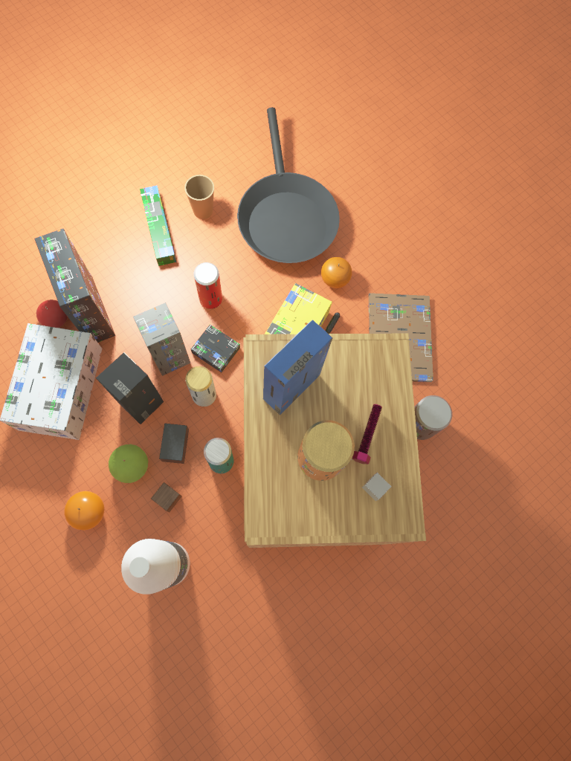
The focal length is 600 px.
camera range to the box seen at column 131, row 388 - 1.11 metres.
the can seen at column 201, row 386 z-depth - 1.19 metres.
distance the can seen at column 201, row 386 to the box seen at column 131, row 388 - 0.14 metres.
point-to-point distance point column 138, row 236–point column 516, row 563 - 1.11 metres.
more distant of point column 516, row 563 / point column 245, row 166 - Point column 245, row 166.
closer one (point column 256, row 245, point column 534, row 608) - Point column 534, row 608.
